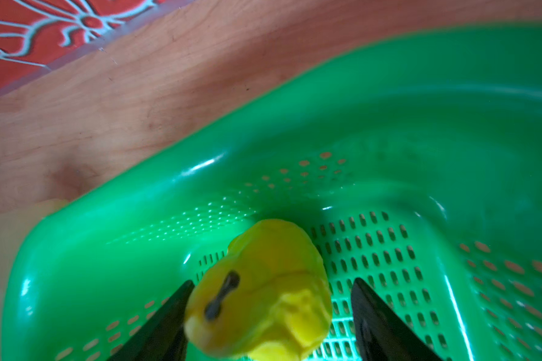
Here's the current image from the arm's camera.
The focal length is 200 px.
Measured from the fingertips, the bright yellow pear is 1 cm away.
